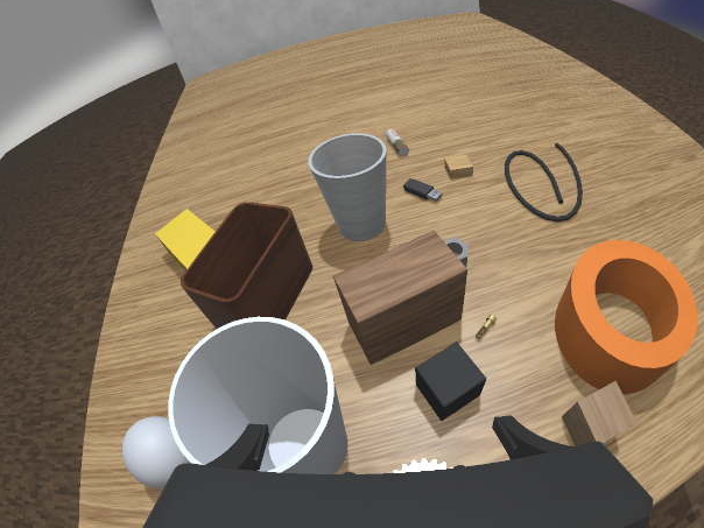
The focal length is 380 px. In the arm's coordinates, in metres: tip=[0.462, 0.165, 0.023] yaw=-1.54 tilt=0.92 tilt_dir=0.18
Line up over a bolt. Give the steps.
Bolt: at (486, 325)
Spot straight below the gripper: (397, 465)
Error right in the image ≈ 0.080 m
Error up in the image ≈ 0.100 m
Image right, in the arm's axes = (cos(yaw), sin(yaw)) = (cos(-1.54), sin(-1.54)) = (0.031, -1.000)
Image up, in the arm's axes = (-sin(yaw), cos(yaw)) = (1.000, 0.031)
Move = error right * image right + error up * image up = 0.080 * (0.031, -1.000) + 0.100 * (1.000, 0.031) = (0.102, -0.077) m
Target = tip + move = (0.462, 0.165) + (0.102, -0.077) = (0.564, 0.088) m
Length of the move = sqrt(0.102^2 + (-0.077)^2) = 0.128 m
Already lined up (within 0.02 m)? 0.128 >= 0.02, so no
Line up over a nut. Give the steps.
Nut: at (458, 248)
Spot straight below the gripper: (397, 465)
Error right in the image ≈ 0.074 m
Error up in the image ≈ 0.182 m
Image right, in the arm's axes = (cos(yaw), sin(yaw)) = (cos(-1.54), sin(-1.54)) = (0.031, -1.000)
Image up, in the arm's axes = (-sin(yaw), cos(yaw)) = (1.000, 0.031)
Move = error right * image right + error up * image up = 0.074 * (0.031, -1.000) + 0.182 * (1.000, 0.031) = (0.184, -0.068) m
Target = tip + move = (0.462, 0.165) + (0.184, -0.068) = (0.646, 0.097) m
Length of the move = sqrt(0.184^2 + (-0.068)^2) = 0.196 m
Already lined up (within 0.02 m)? 0.196 >= 0.02, so no
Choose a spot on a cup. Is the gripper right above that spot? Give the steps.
Cup: at (259, 391)
Spot straight below the gripper: (397, 465)
Error right in the image ≈ -0.085 m
Error up in the image ≈ 0.046 m
Image right, in the arm's axes = (cos(yaw), sin(yaw)) = (cos(-1.54), sin(-1.54)) = (0.031, -1.000)
Image up, in the arm's axes = (-sin(yaw), cos(yaw)) = (1.000, 0.031)
Move = error right * image right + error up * image up = -0.085 * (0.031, -1.000) + 0.046 * (1.000, 0.031) = (0.043, 0.086) m
Target = tip + move = (0.462, 0.165) + (0.043, 0.086) = (0.505, 0.251) m
Length of the move = sqrt(0.043^2 + 0.086^2) = 0.096 m
Lined up (within 0.02 m)? 0.096 >= 0.02, so no
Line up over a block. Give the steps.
Block: at (449, 380)
Spot straight below the gripper: (397, 465)
Error right in the image ≈ 0.039 m
Error up in the image ≈ 0.047 m
Image right, in the arm's axes = (cos(yaw), sin(yaw)) = (cos(-1.54), sin(-1.54)) = (0.031, -1.000)
Image up, in the arm's axes = (-sin(yaw), cos(yaw)) = (1.000, 0.031)
Move = error right * image right + error up * image up = 0.039 * (0.031, -1.000) + 0.047 * (1.000, 0.031) = (0.048, -0.038) m
Target = tip + move = (0.462, 0.165) + (0.048, -0.038) = (0.510, 0.127) m
Length of the move = sqrt(0.048^2 + (-0.038)^2) = 0.061 m
Already lined up (within 0.02 m)? 0.061 >= 0.02, so no
